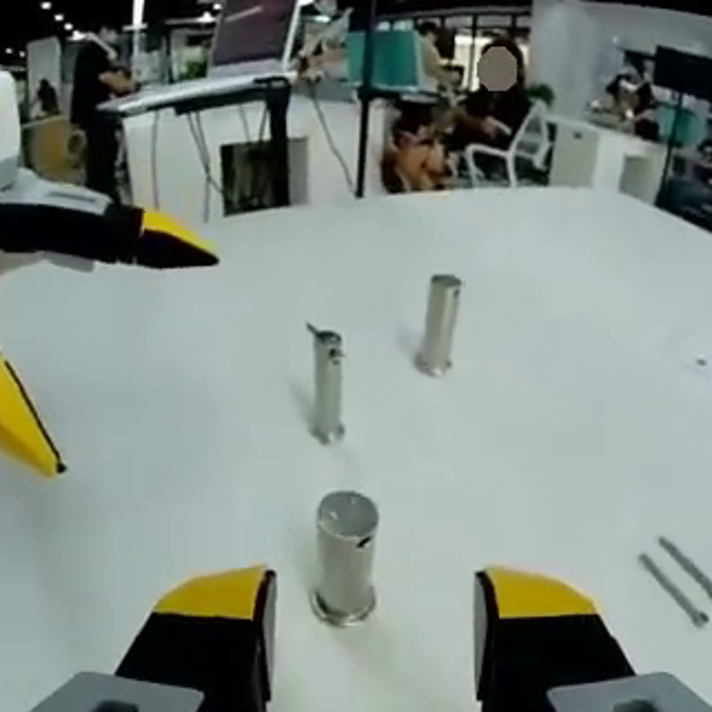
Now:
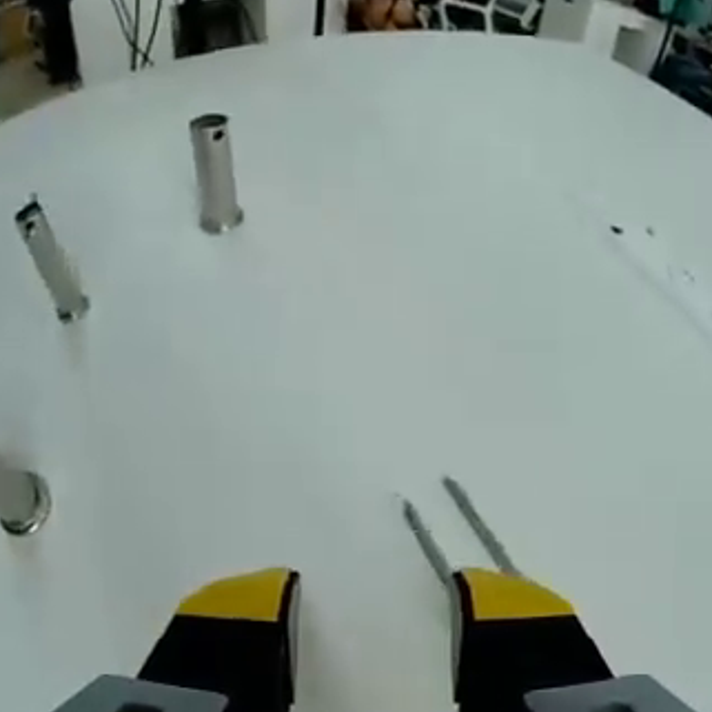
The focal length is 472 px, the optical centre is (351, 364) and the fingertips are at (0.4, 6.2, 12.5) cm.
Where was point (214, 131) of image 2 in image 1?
[453, 290]
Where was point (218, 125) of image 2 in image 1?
[456, 285]
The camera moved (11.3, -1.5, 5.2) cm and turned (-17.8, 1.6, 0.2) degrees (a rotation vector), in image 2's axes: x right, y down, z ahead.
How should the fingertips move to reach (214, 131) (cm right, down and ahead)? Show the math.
Match in image 1: (453, 290)
Lens distortion: too large to triangulate
Estimated depth ~ 19.7 cm
Right of the camera ~ -6.5 cm
Down from the camera ~ -11.0 cm
Offset = (right, down, depth) - fingertips = (-6.5, -11.0, 19.7) - (0.4, 6.2, 12.5) = (-6.9, -17.2, 7.2) cm
Is that point where the fingertips would close? no
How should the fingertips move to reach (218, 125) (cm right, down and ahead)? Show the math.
Match in image 1: (456, 285)
Lens distortion: too large to triangulate
Estimated depth ~ 19.7 cm
Right of the camera ~ -6.3 cm
Down from the camera ~ -11.4 cm
Offset = (right, down, depth) - fingertips = (-6.3, -11.4, 19.7) - (0.4, 6.2, 12.5) = (-6.7, -17.6, 7.2) cm
Is that point where the fingertips would close? no
